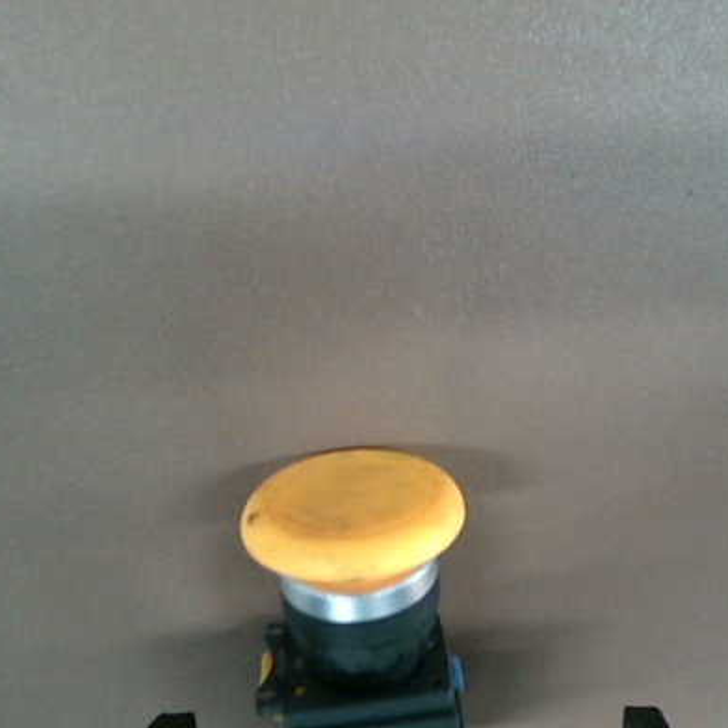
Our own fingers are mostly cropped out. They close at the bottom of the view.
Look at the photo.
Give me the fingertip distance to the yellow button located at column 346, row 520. Around 2.6 inches, I'd say.
